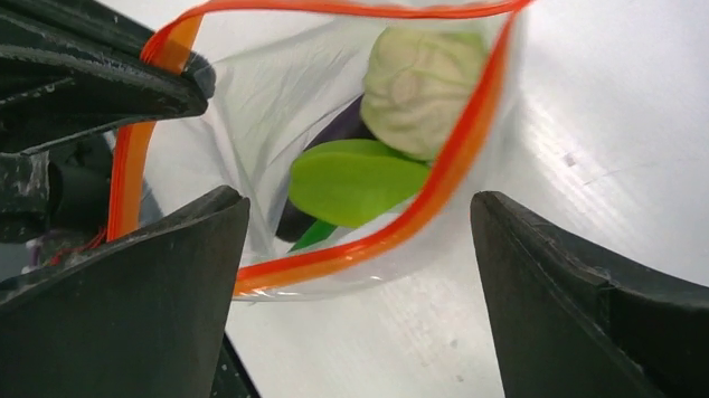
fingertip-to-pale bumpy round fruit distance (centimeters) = 13.9
